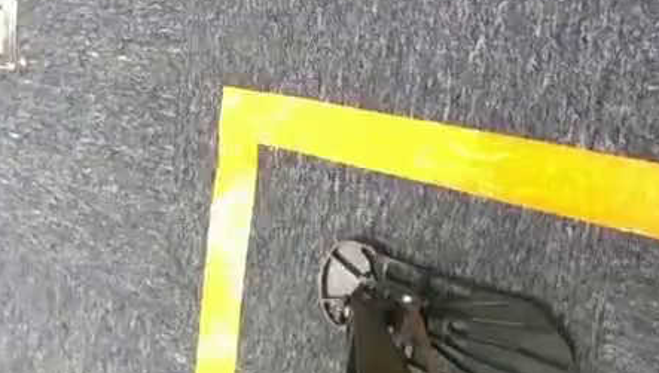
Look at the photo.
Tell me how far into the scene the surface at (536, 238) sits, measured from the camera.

22.7 inches

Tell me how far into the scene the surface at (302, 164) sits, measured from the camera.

26.4 inches

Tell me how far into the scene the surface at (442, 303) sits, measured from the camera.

23.9 inches

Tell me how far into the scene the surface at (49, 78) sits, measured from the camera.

32.7 inches

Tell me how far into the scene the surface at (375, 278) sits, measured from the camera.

24.9 inches

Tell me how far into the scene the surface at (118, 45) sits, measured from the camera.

30.0 inches

